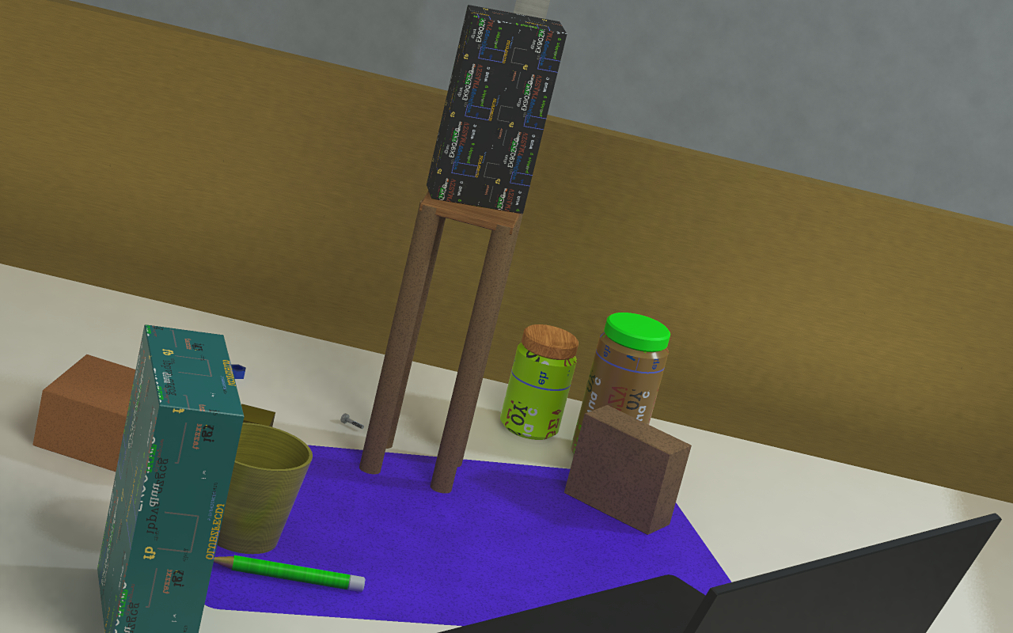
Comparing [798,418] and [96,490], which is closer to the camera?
[96,490]

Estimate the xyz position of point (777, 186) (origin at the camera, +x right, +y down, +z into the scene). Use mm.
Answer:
(282, -135, 2707)

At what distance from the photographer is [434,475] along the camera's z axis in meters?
2.417

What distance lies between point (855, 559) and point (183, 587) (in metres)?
0.509

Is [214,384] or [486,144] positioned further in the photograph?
[486,144]

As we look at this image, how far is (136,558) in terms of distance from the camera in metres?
1.962

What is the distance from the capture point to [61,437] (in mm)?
2304

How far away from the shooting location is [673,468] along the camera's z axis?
2.423 m

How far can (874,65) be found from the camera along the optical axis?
192.01 inches

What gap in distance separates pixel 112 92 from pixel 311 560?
0.701 m

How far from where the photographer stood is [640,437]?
242.6cm

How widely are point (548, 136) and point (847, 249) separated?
0.336 meters

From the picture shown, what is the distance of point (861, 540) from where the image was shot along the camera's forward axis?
253.9cm

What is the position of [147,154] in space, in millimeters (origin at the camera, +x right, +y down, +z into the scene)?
(-377, -170, 2737)

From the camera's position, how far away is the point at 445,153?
7.650 feet

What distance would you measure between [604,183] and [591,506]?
0.407 meters

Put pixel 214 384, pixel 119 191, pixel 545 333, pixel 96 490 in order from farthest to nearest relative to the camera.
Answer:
pixel 119 191
pixel 545 333
pixel 96 490
pixel 214 384

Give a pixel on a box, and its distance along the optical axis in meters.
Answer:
(170, 483), 1.944 meters
